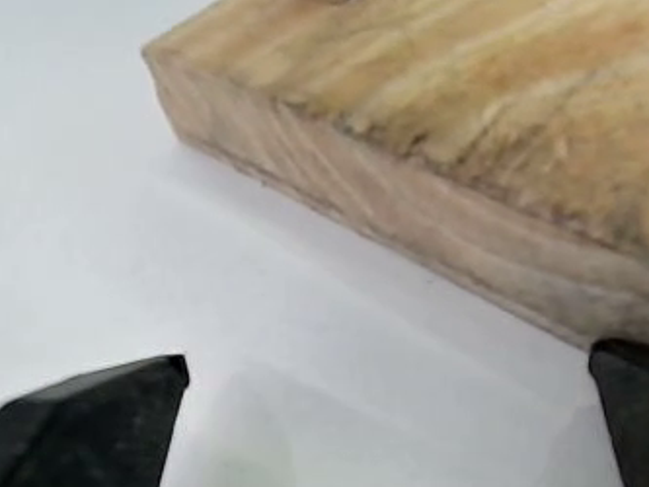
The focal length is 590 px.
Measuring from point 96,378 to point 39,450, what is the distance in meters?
0.017

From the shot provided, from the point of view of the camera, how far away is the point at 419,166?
107mm

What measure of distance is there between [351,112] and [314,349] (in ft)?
0.156

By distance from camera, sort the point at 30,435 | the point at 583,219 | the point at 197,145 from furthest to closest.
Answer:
the point at 197,145 > the point at 583,219 > the point at 30,435

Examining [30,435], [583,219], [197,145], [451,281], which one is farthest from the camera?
[197,145]

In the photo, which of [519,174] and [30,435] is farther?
[519,174]

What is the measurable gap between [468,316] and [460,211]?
0.075ft

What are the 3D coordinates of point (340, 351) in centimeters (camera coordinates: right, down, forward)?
(0.3, 2.1, 11.5)

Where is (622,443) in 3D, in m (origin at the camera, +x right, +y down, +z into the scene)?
(0.039, 0.026, 0.073)

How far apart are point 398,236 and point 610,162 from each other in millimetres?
45

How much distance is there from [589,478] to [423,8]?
0.108 m

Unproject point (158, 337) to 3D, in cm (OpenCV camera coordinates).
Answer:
(-3.6, 2.1, 12.8)

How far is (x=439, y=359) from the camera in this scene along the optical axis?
0.108 meters

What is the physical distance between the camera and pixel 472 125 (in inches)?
4.28

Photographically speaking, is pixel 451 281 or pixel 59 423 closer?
pixel 59 423

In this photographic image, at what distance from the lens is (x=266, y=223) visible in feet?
0.485

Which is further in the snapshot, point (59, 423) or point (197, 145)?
point (197, 145)

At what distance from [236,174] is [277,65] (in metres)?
0.033

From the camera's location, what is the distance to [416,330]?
11.4cm

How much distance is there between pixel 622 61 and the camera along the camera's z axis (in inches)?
4.36

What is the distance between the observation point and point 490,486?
0.089m

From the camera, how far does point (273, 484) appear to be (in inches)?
3.90

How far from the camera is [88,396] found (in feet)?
0.235
